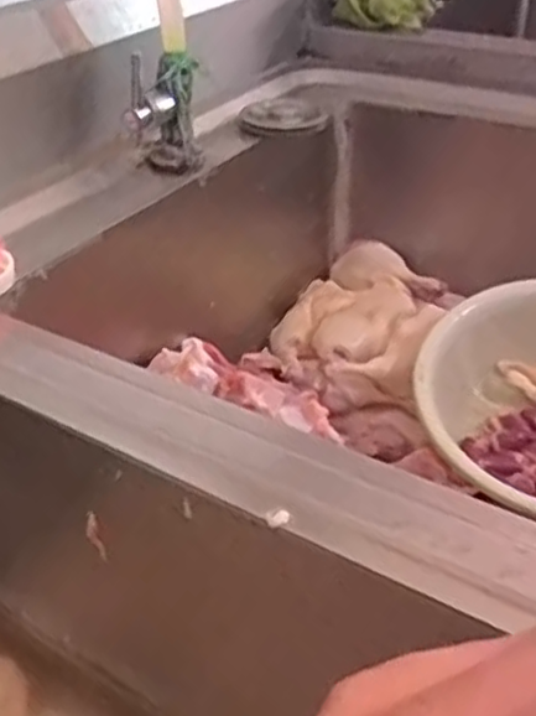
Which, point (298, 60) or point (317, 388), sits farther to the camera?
point (298, 60)

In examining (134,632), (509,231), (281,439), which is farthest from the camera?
(509,231)

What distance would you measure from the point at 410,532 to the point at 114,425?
154 mm

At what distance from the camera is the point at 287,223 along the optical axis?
876mm

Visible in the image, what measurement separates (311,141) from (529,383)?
307mm

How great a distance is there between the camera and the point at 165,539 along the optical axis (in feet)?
1.431

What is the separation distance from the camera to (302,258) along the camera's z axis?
932mm

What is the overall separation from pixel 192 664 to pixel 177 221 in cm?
38.1

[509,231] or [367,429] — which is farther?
[509,231]

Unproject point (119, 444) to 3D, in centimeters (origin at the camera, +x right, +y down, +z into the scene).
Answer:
(-7.3, 4.2, 41.9)

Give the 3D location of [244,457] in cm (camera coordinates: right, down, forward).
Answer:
(-1.2, 4.7, 41.3)

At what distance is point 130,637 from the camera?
506mm

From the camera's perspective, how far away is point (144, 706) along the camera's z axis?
0.523 metres

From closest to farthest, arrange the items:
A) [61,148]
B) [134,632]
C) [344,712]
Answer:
[344,712], [134,632], [61,148]

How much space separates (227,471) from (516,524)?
5.05 inches

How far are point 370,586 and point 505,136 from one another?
1.907ft

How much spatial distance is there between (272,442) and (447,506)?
3.39 inches

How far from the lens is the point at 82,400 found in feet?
1.464

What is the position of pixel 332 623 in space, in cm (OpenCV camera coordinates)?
(2.8, 11.6, 39.3)

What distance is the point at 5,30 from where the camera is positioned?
0.582 m

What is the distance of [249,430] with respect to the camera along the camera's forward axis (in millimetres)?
429

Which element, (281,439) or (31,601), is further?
(31,601)

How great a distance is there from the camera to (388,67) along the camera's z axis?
3.215 feet
